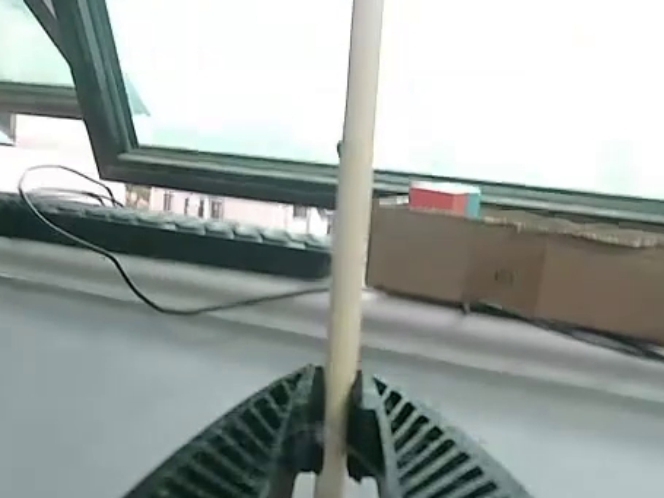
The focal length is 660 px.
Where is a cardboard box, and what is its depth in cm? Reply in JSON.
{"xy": [603, 278], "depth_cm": 34.8}
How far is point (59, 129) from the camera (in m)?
1.035
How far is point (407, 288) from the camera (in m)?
0.393
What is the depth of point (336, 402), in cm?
12.8
